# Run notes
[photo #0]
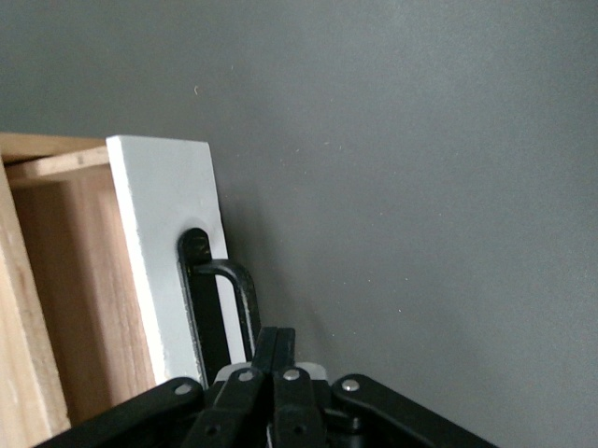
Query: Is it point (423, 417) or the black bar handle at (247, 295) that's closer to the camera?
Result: point (423, 417)
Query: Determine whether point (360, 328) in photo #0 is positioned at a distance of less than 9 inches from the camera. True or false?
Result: false
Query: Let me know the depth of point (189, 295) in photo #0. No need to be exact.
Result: 8 inches
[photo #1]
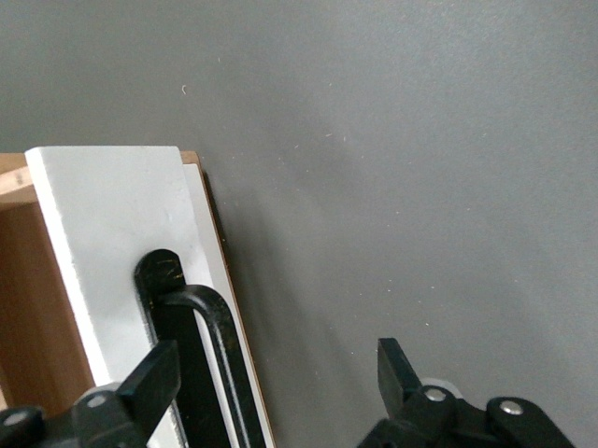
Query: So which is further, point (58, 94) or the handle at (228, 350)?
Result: point (58, 94)
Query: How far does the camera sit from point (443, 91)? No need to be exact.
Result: 10 inches
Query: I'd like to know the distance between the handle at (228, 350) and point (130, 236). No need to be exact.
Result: 3 inches
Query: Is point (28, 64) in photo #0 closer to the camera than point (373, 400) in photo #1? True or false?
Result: false
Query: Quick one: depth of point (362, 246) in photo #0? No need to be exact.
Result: 14 inches
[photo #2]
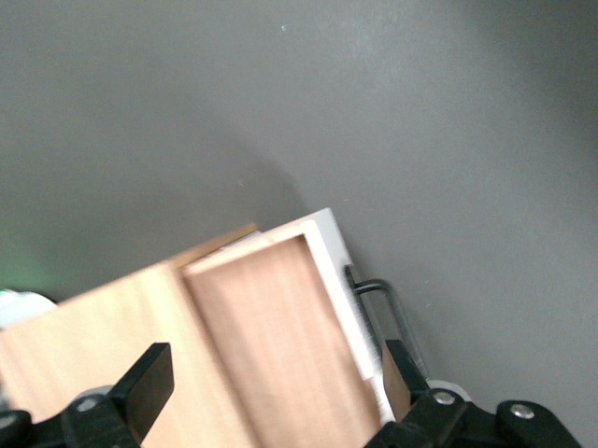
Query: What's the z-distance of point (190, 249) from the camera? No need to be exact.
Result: 21 inches
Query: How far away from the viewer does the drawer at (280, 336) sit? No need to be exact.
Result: 15 inches
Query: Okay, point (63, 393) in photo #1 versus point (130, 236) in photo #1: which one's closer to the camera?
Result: point (130, 236) in photo #1
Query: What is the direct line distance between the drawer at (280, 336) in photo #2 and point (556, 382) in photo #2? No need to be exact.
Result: 14 inches
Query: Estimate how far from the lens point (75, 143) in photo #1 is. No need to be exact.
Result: 16 inches
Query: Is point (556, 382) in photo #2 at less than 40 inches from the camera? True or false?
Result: true
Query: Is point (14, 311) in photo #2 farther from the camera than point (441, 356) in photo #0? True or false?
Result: true
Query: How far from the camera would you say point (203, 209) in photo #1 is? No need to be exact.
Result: 13 inches
